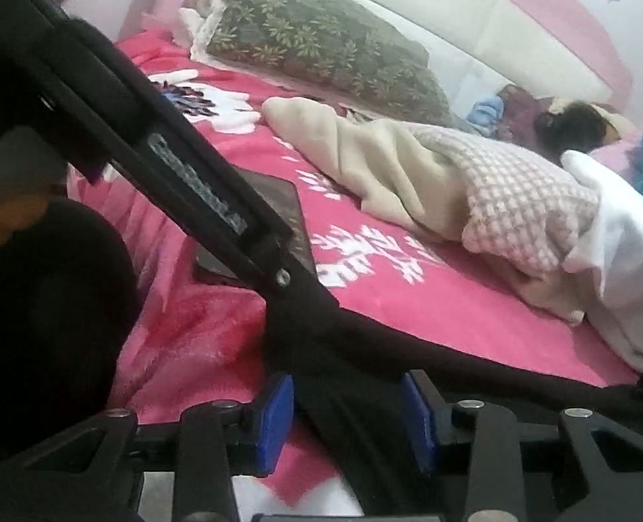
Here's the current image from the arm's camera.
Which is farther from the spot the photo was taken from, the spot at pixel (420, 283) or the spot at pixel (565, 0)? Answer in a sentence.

For the spot at pixel (420, 283) versus the spot at pixel (565, 0), the deeper object is the spot at pixel (565, 0).

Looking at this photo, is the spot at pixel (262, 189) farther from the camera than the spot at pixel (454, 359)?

Yes.

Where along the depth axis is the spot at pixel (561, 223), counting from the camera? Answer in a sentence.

Relative to the camera, the spot at pixel (561, 223) sits at a depth of 383 mm.

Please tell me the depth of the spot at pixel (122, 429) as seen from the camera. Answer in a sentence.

The camera's distance to the spot at pixel (122, 429) comes out to 81 mm.

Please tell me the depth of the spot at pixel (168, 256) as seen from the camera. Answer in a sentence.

Measured from the camera, the spot at pixel (168, 256) is 258 mm away.

